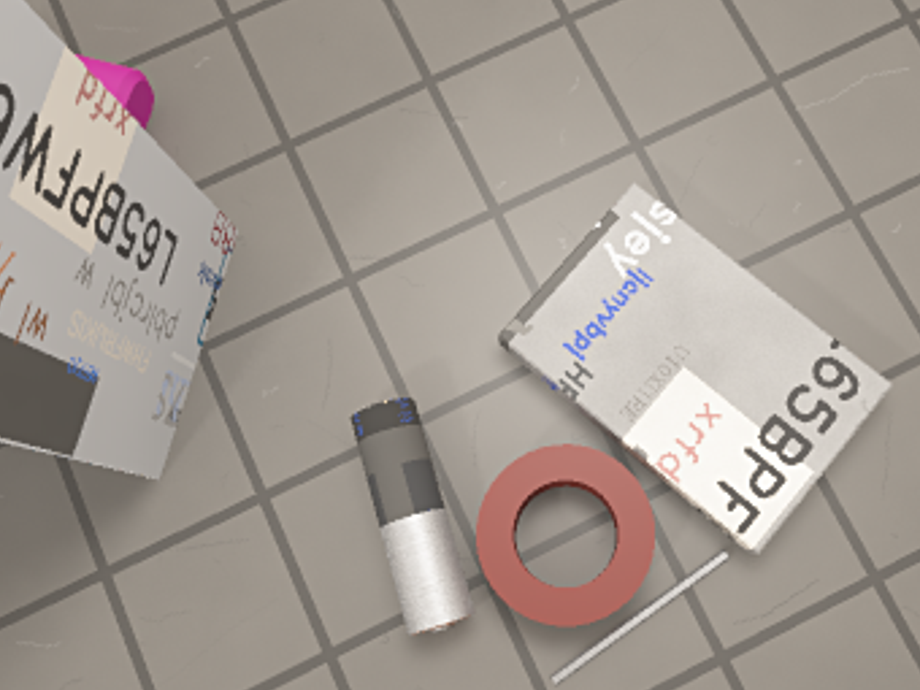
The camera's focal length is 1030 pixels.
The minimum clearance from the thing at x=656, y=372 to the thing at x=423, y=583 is 1.3 inches.
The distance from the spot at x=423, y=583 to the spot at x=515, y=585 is 1.1 inches.
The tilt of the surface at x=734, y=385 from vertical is 90 deg.
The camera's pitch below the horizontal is 75 deg.
